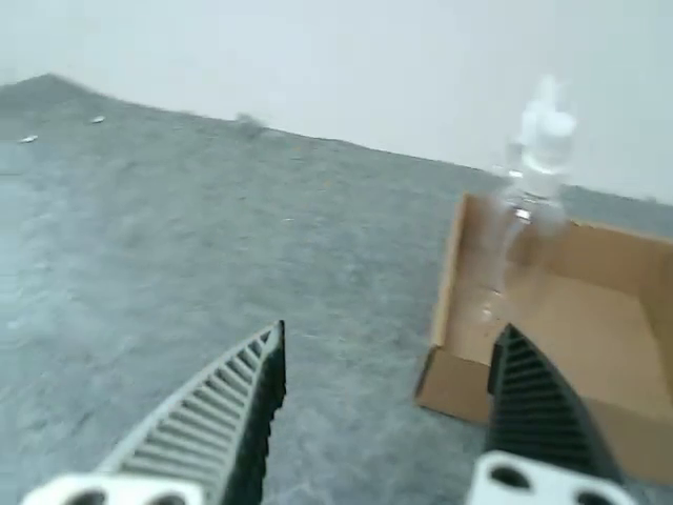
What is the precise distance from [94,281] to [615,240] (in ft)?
1.114

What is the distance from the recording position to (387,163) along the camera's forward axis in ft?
1.422

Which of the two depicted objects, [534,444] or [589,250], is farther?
[589,250]

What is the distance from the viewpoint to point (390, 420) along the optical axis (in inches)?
9.30

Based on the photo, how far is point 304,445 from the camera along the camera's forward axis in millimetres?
224

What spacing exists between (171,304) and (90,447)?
0.275ft

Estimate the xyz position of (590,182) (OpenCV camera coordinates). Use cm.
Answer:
(27.2, -8.0, 50.9)

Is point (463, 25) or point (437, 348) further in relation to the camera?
point (463, 25)

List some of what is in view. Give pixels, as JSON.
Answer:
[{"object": "cardboard box", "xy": [449, 317]}]

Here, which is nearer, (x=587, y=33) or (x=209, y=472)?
(x=209, y=472)

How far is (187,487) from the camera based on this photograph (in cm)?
7.2

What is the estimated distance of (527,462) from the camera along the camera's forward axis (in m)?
0.077

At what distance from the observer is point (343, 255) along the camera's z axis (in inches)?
12.26

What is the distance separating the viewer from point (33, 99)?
1.649ft

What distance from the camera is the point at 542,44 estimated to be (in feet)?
1.445

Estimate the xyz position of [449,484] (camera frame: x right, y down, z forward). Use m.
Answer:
(0.052, 0.104, 0.218)

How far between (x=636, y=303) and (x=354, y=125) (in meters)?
0.341
